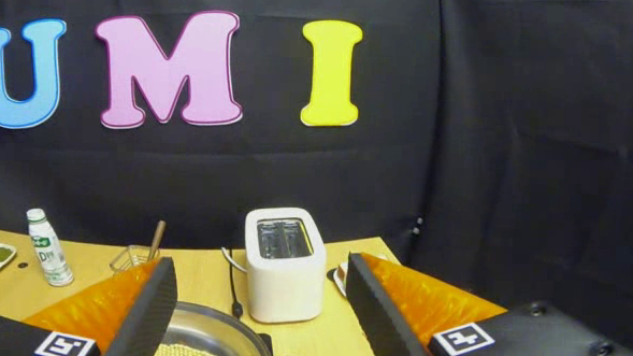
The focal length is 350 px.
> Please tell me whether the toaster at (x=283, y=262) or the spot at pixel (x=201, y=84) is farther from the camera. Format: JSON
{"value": "spot at pixel (x=201, y=84)"}
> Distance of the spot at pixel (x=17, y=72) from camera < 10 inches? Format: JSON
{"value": false}
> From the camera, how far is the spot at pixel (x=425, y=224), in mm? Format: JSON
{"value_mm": 1153}
